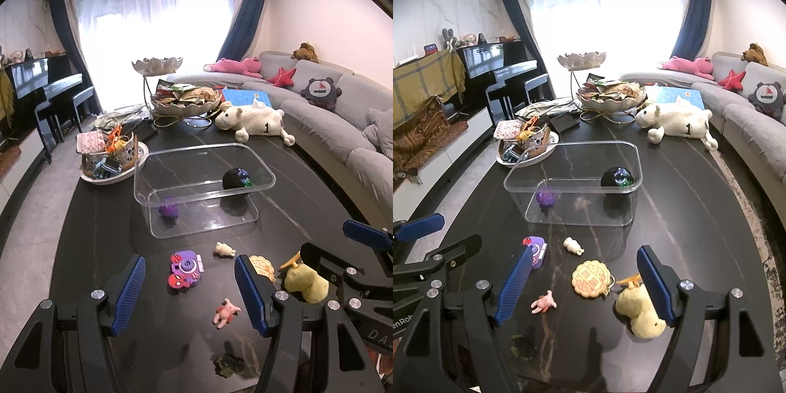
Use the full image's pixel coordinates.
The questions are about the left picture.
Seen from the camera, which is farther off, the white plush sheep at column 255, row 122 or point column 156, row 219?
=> white plush sheep at column 255, row 122
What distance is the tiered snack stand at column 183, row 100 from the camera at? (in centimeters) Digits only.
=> 59.9
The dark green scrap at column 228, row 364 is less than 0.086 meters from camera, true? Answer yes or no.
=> no
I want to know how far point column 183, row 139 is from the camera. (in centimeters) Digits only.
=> 60.9
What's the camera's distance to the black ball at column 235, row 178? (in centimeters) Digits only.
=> 35.8
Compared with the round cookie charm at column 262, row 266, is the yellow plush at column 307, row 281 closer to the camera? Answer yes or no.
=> yes
